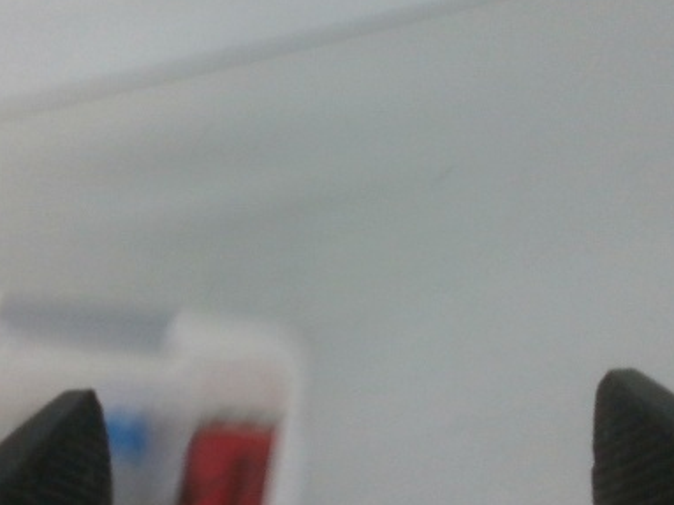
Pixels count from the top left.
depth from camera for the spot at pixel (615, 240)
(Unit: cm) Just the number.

46.5

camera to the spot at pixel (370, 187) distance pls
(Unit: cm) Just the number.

50.3

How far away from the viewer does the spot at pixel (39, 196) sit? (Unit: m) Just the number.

0.535

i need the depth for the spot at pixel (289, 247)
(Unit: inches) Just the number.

19.4

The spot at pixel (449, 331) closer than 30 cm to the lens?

no

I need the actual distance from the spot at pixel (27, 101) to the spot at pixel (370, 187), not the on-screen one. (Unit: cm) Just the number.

24.2

